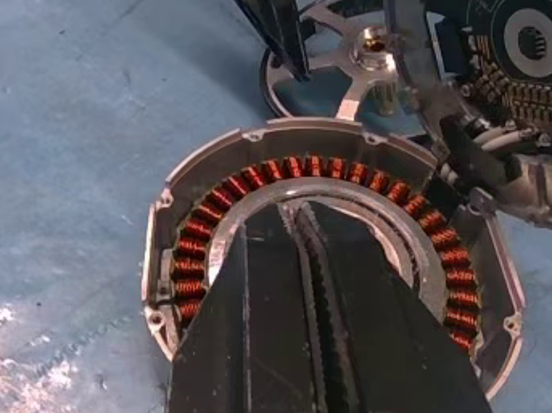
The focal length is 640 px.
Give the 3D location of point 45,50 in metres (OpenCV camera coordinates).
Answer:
(-0.088, -0.060, 0.233)

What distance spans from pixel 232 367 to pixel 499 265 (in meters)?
0.114

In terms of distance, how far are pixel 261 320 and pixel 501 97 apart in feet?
0.350

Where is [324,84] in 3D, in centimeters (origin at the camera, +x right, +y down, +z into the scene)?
(1.8, -4.6, 24.0)

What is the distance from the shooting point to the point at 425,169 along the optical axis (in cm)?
18.1

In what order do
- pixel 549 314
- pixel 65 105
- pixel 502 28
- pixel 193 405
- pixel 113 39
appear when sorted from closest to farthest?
pixel 193 405, pixel 502 28, pixel 549 314, pixel 65 105, pixel 113 39

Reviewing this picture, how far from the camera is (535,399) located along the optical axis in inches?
7.06

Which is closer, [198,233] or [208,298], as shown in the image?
[208,298]

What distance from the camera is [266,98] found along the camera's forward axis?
22.8 cm

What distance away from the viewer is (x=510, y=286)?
0.523 feet

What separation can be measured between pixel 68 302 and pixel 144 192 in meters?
0.044

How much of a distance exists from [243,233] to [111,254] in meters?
0.108

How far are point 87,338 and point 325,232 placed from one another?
4.21 inches

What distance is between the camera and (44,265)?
0.592 feet

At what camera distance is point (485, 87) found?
15.6 centimetres

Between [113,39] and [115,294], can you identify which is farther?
[113,39]

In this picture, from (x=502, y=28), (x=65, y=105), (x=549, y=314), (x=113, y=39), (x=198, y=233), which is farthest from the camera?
(x=113, y=39)

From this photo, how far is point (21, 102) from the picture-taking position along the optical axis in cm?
21.5

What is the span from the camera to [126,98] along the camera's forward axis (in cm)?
22.4

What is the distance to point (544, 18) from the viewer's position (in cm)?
13.3

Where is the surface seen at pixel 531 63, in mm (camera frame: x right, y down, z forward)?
(56, -32, 142)

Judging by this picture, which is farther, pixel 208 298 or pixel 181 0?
pixel 181 0
